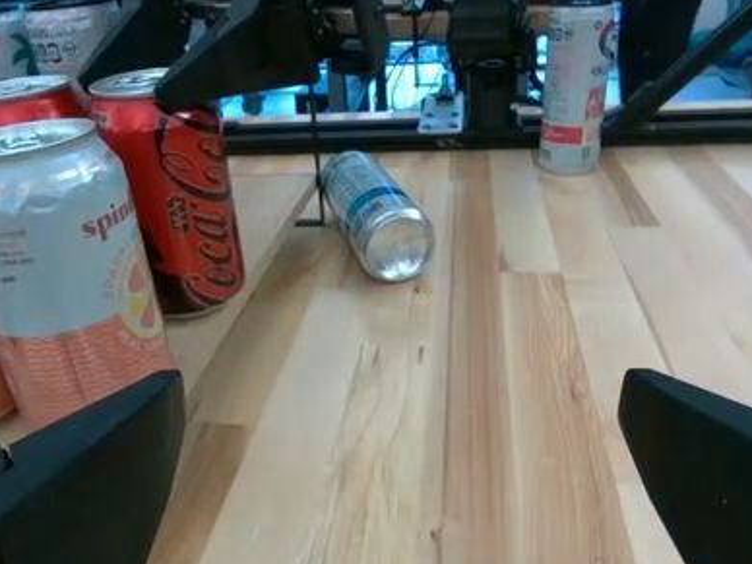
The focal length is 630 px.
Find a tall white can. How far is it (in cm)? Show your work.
Location: (582, 39)
Endpoints: (573, 174), (583, 3)
Size in the image = sqrt((583 - 573)^2 + (174 - 3)^2) = 171 px
True size: about 16.0 cm
Depth = focal length * true size / size in the image = 630 * 16.0 / 171 = 58.9 cm
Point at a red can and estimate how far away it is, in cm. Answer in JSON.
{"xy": [18, 99], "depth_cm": 29.7}
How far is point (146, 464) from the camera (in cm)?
9.0
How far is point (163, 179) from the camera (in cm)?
31.3
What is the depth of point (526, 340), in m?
0.400
